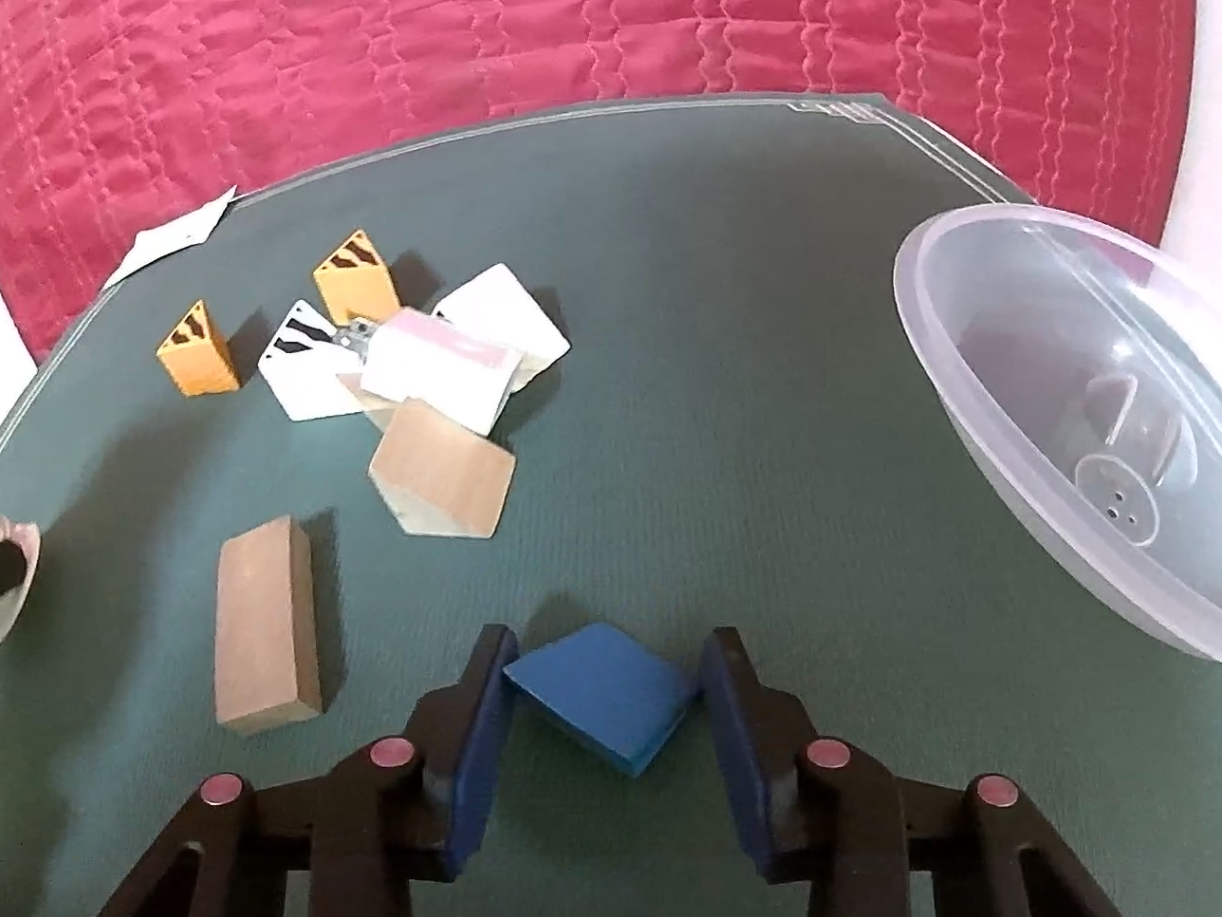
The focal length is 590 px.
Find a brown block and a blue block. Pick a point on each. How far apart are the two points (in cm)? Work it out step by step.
Brown block: pixel (264, 619), depth ≈ 13.3 cm
Blue block: pixel (617, 697), depth ≈ 11.0 cm
Gap in the image plane ≈ 9.2 cm
Depth gap = 13.3 - 11.0 = 2.3 cm
Total distance = √(gap in the image plane² + depth gap²) = √(9.2² + 2.3²) = 9.5 cm
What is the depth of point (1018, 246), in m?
0.194
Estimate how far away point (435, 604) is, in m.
0.146
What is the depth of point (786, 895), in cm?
9.3
